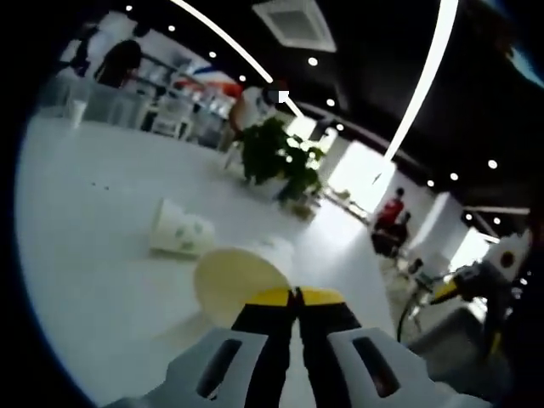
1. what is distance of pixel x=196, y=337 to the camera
0.4 ft
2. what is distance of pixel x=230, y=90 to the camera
14.2 ft
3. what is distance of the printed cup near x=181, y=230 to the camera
0.6 ft
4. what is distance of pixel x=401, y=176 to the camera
15.4 ft
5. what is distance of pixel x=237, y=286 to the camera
0.3 ft
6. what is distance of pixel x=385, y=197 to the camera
15.8 ft
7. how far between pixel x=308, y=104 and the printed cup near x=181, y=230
18.4 ft
